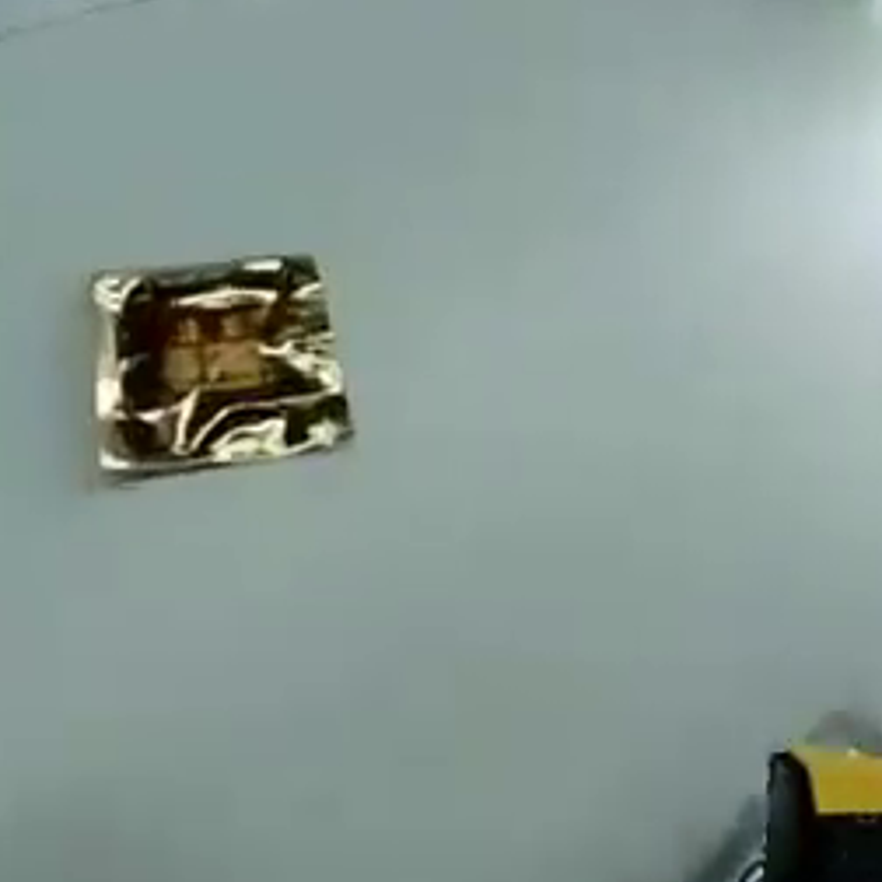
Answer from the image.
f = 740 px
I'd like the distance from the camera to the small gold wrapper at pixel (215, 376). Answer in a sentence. The small gold wrapper at pixel (215, 376) is at a depth of 18.8 cm.
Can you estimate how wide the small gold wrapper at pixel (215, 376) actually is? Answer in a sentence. The small gold wrapper at pixel (215, 376) measures 6.3 cm across.
